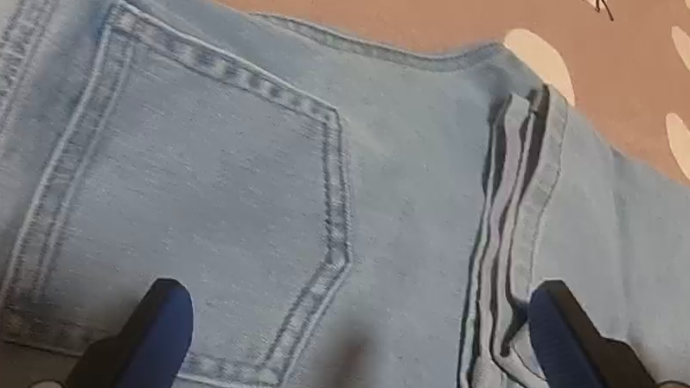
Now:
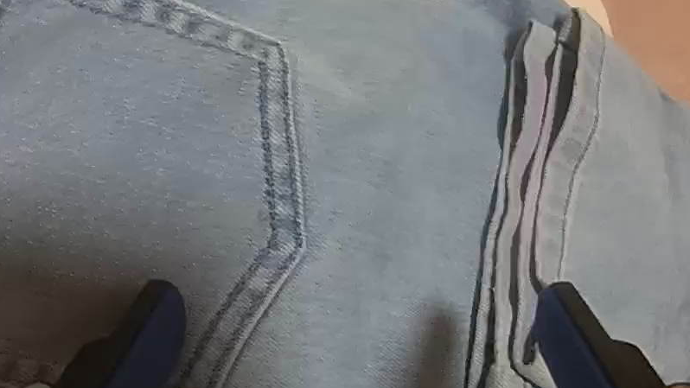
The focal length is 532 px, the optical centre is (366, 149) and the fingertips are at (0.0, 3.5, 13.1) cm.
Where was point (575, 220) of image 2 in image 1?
[540, 251]
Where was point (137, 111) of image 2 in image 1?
[235, 156]
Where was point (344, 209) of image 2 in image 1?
[378, 236]
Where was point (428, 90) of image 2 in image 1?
[433, 147]
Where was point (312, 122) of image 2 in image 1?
[358, 170]
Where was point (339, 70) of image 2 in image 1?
[374, 130]
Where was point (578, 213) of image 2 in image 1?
[543, 246]
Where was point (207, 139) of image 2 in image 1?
[286, 179]
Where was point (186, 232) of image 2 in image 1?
[267, 248]
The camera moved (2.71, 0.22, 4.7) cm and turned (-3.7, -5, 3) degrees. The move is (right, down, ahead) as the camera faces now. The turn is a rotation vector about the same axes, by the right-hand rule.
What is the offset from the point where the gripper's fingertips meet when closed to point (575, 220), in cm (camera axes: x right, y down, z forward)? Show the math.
In image 1: (540, 251)
Lens distortion: small
Without the rotation = (540, 251) rotated by (3.7, 5, -3) degrees = (595, 208)
Disparity in x = 595 - 575 = 20 px
Pixels from centre = 595 - 366 = 229 px
Depth = (focal length · move right - pixels from centre · move ahead) / disparity = (532 · 2.71 - 229 · 4.7) / 20 = (1441.72 - 1076.3) / 20 = 365.42 / 20 = 18.3 cm
Right of the camera ≈ 7.6 cm
Down from the camera ≈ 2.6 cm
From the fingertips = (right, down, depth) - fingertips = (7.6, 2.6, 18.3) - (0.0, 3.5, 13.1) = (7.6, -0.9, 5.2) cm
Is that point where the fingertips would close? no
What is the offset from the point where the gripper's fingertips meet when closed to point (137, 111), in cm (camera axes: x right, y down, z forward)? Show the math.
In image 1: (235, 156)
Lens distortion: too large to triangulate
Estimated depth ≈ 11.6 cm
Right of the camera ≈ -5.4 cm
Down from the camera ≈ -0.9 cm
From the fingertips = (right, down, depth) - fingertips = (-5.4, -0.9, 11.6) - (0.0, 3.5, 13.1) = (-5.4, -4.4, -1.5) cm
Is that point where the fingertips would close? no
